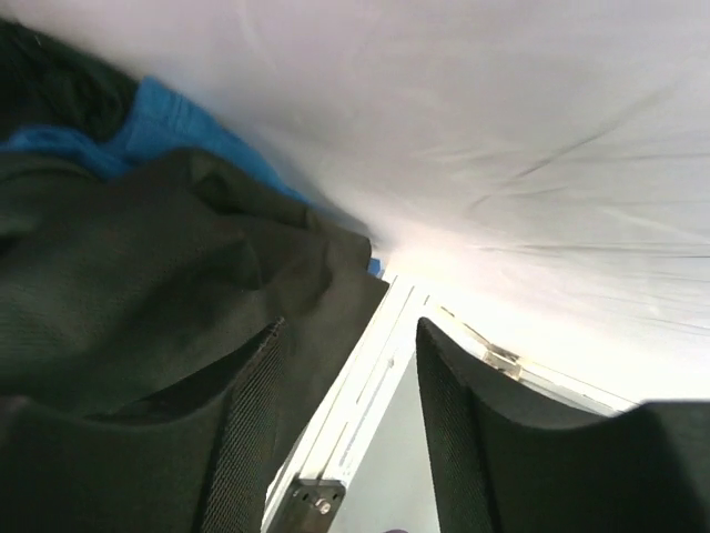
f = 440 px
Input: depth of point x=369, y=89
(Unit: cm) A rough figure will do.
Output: From the viewpoint of this photo, point x=369, y=89 is 11 centimeters away.
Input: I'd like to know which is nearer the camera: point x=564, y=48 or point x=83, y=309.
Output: Between point x=564, y=48 and point x=83, y=309, the one more in the foreground is point x=564, y=48.
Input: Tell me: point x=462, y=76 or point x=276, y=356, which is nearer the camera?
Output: Of point x=276, y=356 and point x=462, y=76, the one nearer the lens is point x=462, y=76.
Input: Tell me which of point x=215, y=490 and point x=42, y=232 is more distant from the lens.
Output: Comparing how far point x=215, y=490 and point x=42, y=232 are from the camera, the farther is point x=42, y=232.
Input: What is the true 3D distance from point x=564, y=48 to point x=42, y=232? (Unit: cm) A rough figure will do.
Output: From point x=564, y=48 to point x=42, y=232 it is 13 centimeters.
